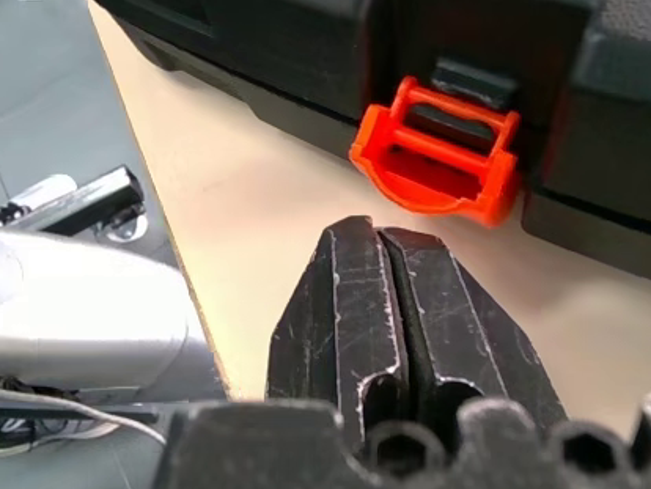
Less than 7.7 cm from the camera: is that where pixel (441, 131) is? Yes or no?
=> No
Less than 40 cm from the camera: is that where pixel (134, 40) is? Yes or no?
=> Yes
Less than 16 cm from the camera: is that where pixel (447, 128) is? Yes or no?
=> Yes
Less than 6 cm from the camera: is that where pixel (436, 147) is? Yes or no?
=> No
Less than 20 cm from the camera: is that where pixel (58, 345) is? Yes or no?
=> No
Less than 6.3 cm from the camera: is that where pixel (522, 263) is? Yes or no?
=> No
